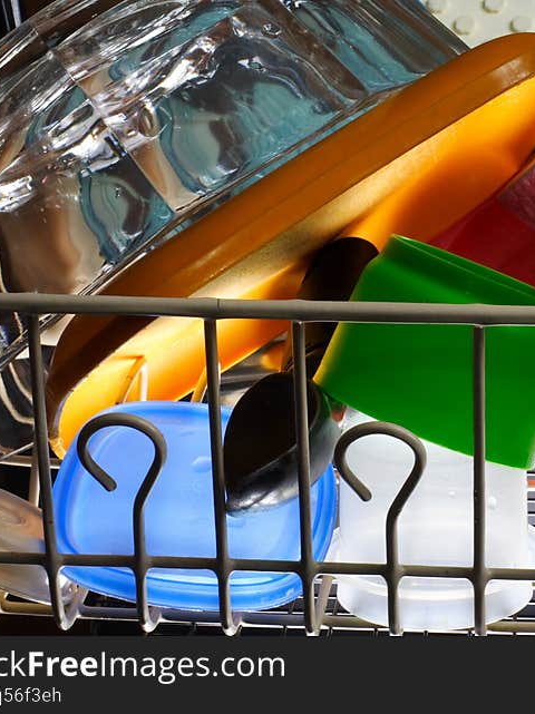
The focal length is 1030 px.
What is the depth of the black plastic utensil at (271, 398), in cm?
41.8
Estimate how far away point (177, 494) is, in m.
0.445
